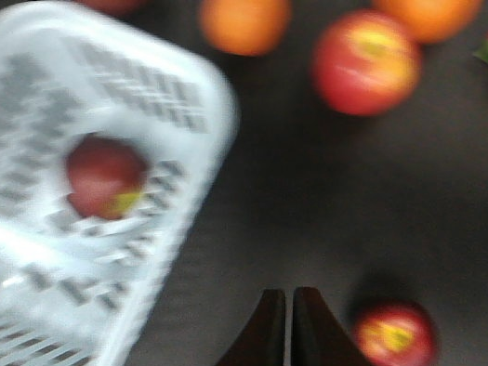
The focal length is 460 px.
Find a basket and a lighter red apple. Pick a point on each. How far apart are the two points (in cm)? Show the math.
Basket: at (191, 103), depth ≈ 36.5 cm
Lighter red apple: at (364, 60), depth ≈ 37.5 cm
Gap in the image plane ≈ 14.4 cm
Depth gap = 37.5 - 36.5 = 1.0 cm
Total distance = √(gap in the image plane² + depth gap²) = √(14.4² + 1.0²) = 14.4 cm
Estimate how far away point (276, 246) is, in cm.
42.1
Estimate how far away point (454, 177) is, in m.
0.439
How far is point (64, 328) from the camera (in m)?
0.388
